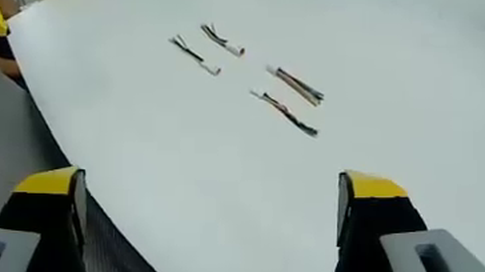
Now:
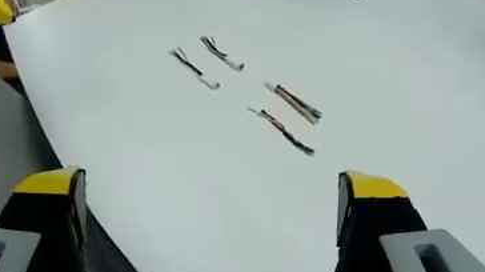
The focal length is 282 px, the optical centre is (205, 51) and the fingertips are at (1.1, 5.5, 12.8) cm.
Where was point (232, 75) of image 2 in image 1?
[233, 60]
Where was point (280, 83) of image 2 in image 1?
[281, 66]
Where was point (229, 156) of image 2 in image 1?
[232, 140]
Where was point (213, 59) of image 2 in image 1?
[213, 45]
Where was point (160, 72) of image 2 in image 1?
[160, 61]
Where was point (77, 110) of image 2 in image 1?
[75, 105]
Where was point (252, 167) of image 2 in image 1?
[255, 150]
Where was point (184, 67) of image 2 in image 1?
[184, 54]
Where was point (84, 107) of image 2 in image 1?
[82, 101]
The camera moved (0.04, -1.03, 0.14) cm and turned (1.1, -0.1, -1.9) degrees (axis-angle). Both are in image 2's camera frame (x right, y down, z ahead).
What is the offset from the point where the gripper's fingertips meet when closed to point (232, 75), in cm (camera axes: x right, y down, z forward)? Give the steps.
In image 1: (233, 60)
Lens distortion: small
Corrected for the turn = (233, 60) rotated by (-1.1, 0.1, 1.9) degrees = (233, 66)
Parallax in y = 66 - 75 = -9 px, too small to triangulate
Depth by eye ~ 36.0 cm
Right of the camera = (x - centre x) * depth / focal length = (232 - 205) * 36.0 / 282 = 3.4 cm
Down from the camera = (y - centre y) * depth / focal length = (75 - 51) * 36.0 / 282 = 3.1 cm
From the fingertips = (right, down, depth) - fingertips = (3.4, 3.1, 36.0) - (1.1, 5.5, 12.8) = (2.3, -2.4, 23.2) cm
Between the fingers? no
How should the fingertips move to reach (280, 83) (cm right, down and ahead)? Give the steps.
In image 1: (281, 66)
Lens distortion: small
Corrected for the turn = (281, 66) rotated by (-1.1, 0.1, 1.9) degrees = (281, 74)
Parallax in y = 74 - 83 = -9 px, too small to triangulate
Depth by eye ~ 34.4 cm
Right of the camera ~ 9.4 cm
Down from the camera ~ 4.0 cm
From the fingertips = (right, down, depth) - fingertips = (9.4, 4.0, 34.4) - (1.1, 5.5, 12.8) = (8.3, -1.5, 21.6) cm
Between the fingers? no
